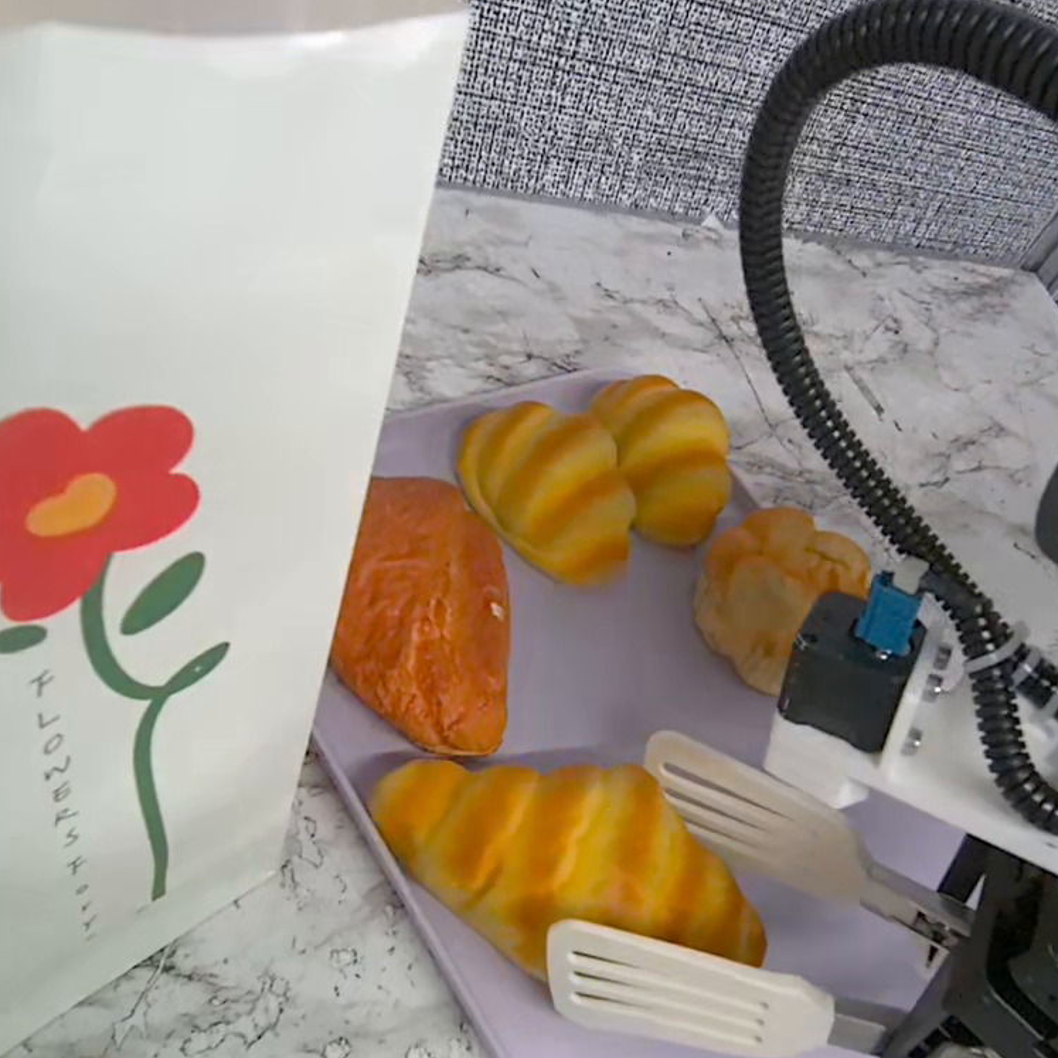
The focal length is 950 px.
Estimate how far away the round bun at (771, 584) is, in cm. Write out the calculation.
True span ≈ 7.4 cm
Edge pixels: (712, 652), (821, 528)
Span in the image = sqrt((821 - 712)^2 + (652 - 528)^2) = 165 px
Depth = focal length * true span / span in the image = 950 * 7.4 / 165 = 42.6 cm
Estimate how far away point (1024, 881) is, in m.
0.246
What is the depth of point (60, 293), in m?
0.109
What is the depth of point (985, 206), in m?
0.799
